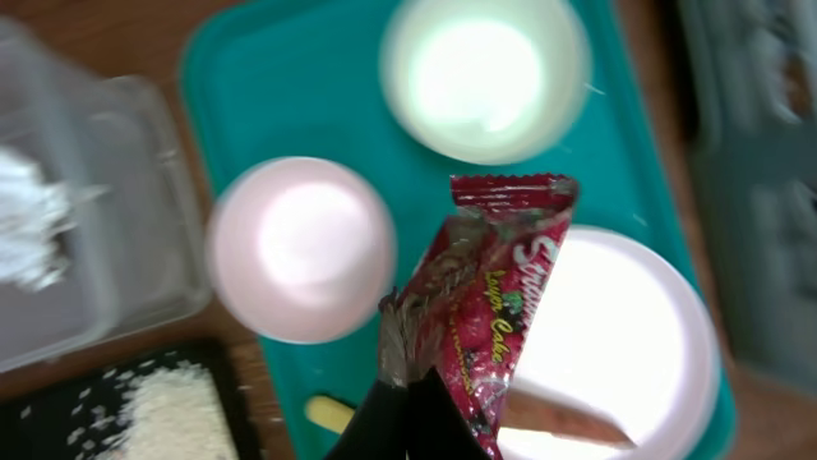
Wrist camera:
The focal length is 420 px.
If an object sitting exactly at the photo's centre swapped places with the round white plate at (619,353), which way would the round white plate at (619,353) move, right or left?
left
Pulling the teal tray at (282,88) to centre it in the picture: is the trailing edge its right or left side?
left
